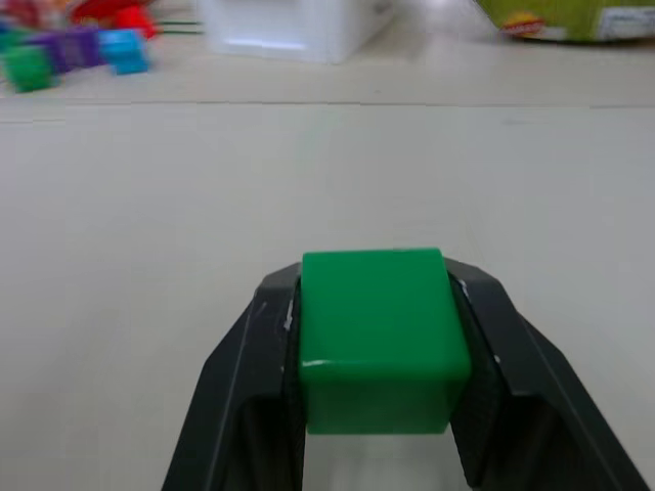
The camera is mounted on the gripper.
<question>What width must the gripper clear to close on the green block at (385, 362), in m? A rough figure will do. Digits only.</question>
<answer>0.03</answer>
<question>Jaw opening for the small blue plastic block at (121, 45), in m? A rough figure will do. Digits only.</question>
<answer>0.04</answer>
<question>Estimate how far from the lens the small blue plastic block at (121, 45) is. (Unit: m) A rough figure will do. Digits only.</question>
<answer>0.37</answer>
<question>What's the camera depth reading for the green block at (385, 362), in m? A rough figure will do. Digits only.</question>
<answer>0.07</answer>
